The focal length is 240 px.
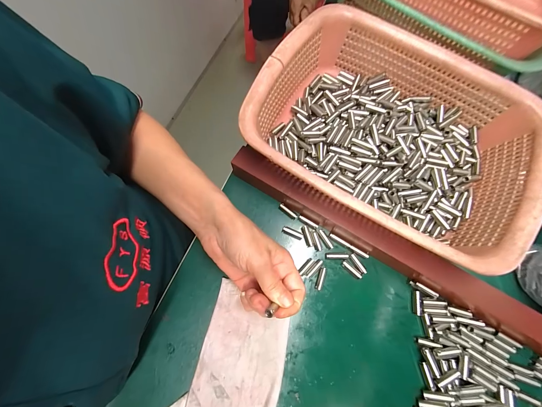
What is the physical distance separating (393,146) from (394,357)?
22.8 centimetres

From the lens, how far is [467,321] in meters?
0.245

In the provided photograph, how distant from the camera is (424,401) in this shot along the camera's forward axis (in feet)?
0.747

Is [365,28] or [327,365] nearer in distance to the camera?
[327,365]

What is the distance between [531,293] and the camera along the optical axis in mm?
254

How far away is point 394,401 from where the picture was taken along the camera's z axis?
0.233m

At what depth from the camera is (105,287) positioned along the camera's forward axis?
0.144m

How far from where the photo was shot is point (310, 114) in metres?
0.302

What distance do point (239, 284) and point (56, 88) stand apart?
0.206 metres

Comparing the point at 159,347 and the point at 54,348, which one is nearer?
the point at 54,348

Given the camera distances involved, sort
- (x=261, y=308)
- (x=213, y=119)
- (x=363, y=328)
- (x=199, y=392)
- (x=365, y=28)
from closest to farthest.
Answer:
1. (x=261, y=308)
2. (x=199, y=392)
3. (x=363, y=328)
4. (x=365, y=28)
5. (x=213, y=119)

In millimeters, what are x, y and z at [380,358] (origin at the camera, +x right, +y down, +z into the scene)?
(114, 161, 245)

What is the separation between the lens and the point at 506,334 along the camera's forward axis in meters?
0.246

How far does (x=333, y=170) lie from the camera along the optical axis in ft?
0.904

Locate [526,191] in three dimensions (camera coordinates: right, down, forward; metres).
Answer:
(0.248, -0.012, 0.229)

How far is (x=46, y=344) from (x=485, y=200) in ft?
1.278

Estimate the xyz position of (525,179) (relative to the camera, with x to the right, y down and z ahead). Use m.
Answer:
(0.255, -0.024, 0.236)

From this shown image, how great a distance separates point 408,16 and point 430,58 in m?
0.062

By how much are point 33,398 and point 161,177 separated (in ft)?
0.589

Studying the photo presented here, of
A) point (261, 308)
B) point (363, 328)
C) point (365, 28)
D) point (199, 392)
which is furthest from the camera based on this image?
point (365, 28)

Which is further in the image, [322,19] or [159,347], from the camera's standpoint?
[322,19]

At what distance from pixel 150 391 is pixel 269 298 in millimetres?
153

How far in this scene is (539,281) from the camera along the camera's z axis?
24.4 cm
